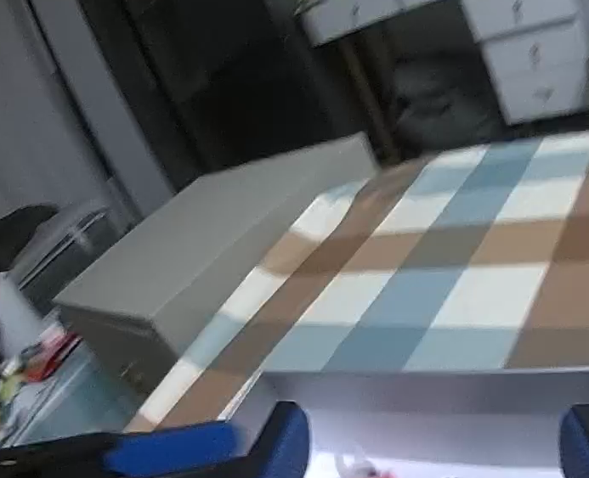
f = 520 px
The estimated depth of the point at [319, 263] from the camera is 19.4 inches.
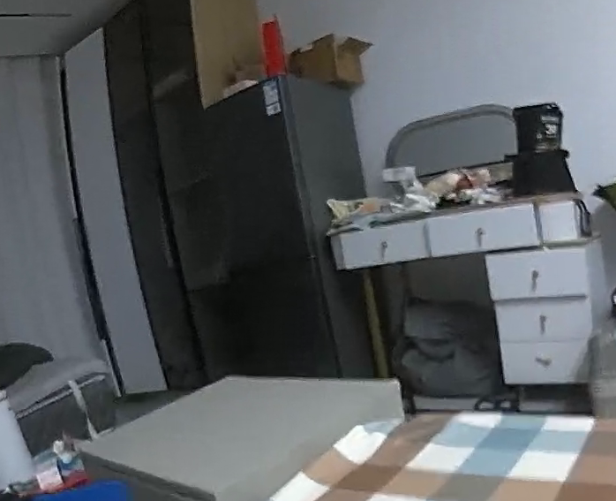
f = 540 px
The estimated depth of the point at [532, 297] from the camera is 65.8 inches.
